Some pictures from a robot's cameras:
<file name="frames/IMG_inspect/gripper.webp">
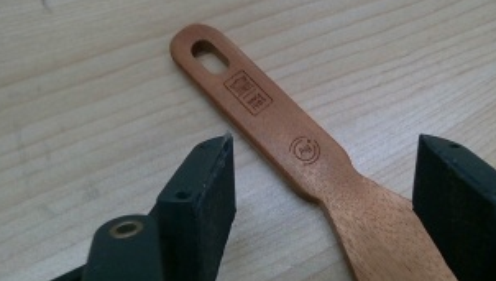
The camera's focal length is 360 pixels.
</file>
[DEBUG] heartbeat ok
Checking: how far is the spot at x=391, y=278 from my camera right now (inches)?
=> 4.7 inches
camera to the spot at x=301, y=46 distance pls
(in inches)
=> 6.6 inches
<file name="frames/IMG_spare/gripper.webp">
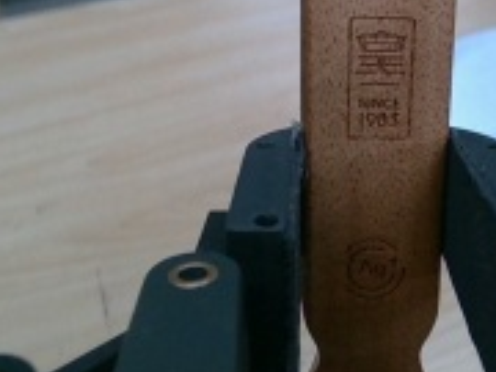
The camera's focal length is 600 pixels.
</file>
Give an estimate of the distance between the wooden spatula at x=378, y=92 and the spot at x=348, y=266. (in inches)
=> 1.1 inches
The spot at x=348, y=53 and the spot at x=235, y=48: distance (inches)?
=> 15.1 inches
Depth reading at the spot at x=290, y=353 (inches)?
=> 3.1 inches
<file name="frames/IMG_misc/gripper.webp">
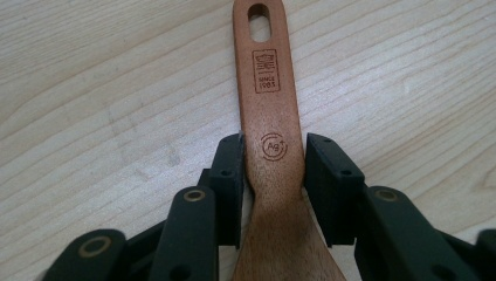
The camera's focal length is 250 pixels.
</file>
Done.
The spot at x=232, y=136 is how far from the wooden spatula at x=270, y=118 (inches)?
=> 0.6 inches
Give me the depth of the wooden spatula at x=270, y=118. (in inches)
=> 3.7 inches
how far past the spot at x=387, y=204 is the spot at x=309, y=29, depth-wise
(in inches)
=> 2.4 inches
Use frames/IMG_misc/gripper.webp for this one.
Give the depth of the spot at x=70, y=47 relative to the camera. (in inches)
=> 5.0 inches
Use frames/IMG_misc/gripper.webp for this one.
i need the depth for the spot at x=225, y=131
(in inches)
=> 4.6 inches
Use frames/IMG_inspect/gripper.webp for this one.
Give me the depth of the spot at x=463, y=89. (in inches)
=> 6.1 inches
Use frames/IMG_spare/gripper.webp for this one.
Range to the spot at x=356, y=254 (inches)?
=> 3.8 inches
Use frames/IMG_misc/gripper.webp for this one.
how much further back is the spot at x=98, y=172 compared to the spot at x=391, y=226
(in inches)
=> 2.4 inches
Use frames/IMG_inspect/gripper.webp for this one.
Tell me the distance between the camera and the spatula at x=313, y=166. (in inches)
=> 5.3 inches
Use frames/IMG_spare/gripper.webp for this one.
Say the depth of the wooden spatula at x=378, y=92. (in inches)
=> 3.5 inches
